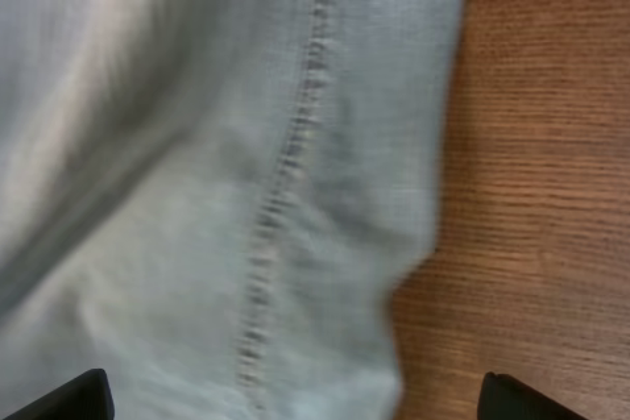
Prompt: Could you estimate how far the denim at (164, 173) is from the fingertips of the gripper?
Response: About 13.2 cm straight-line.

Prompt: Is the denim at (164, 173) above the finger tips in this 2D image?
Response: Yes.

